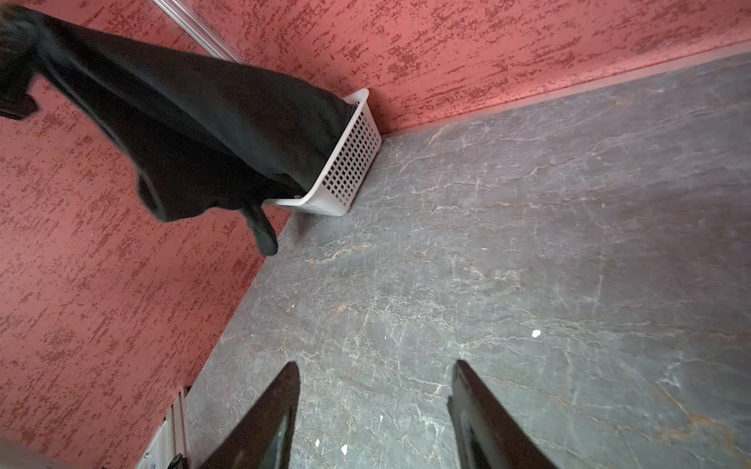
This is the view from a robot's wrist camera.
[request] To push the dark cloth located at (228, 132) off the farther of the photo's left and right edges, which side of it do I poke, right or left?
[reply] left
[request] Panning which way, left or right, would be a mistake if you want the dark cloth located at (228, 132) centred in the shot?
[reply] right
